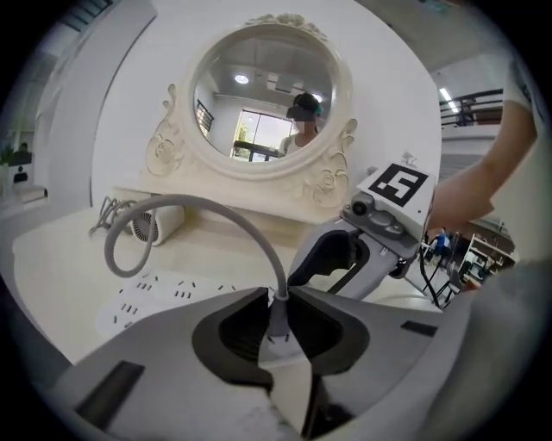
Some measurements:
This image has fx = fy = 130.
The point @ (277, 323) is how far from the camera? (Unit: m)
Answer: 0.096
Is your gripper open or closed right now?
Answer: It is closed around the end of a grey cable.
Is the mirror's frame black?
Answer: No, it's cream-white.
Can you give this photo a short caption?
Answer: Vanity table with an ornate mirror
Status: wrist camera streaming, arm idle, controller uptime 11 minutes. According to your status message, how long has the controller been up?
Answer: The controller has been up for 11 minutes.
